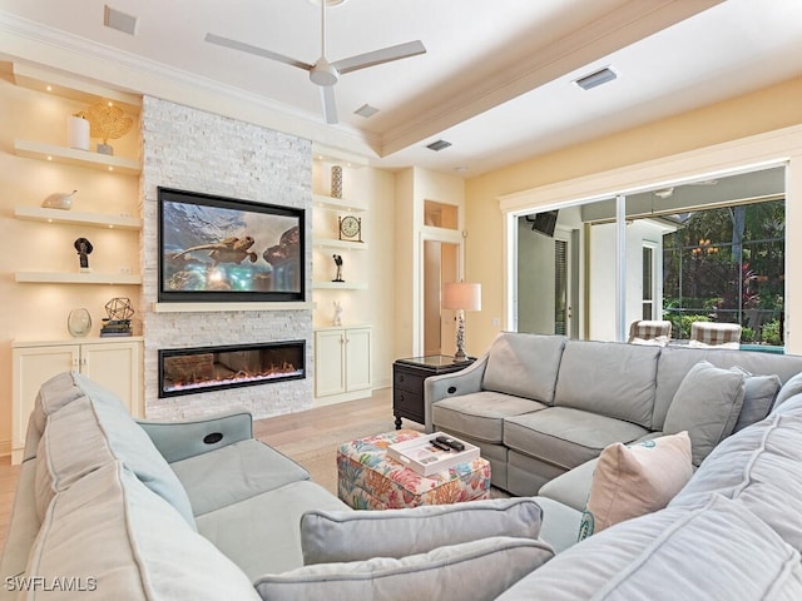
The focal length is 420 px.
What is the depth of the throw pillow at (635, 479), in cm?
101.0
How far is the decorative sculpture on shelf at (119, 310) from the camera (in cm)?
397.7
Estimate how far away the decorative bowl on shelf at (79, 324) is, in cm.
369.1
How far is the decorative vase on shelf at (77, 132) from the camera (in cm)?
364.3
